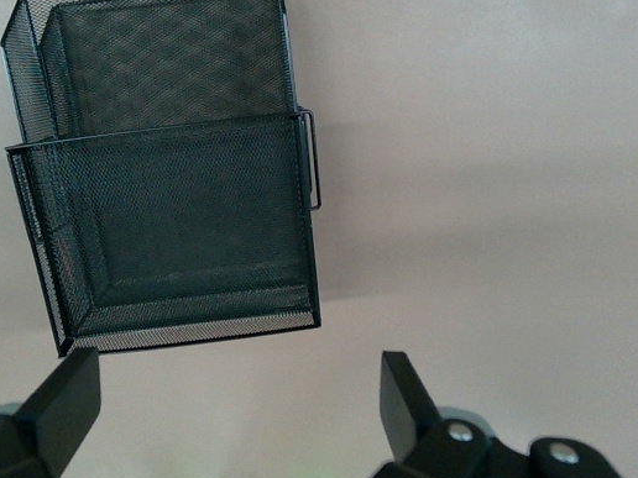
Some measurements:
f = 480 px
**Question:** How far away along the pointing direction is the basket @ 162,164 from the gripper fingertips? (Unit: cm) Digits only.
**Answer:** 39.0

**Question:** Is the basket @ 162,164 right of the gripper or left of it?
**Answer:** left

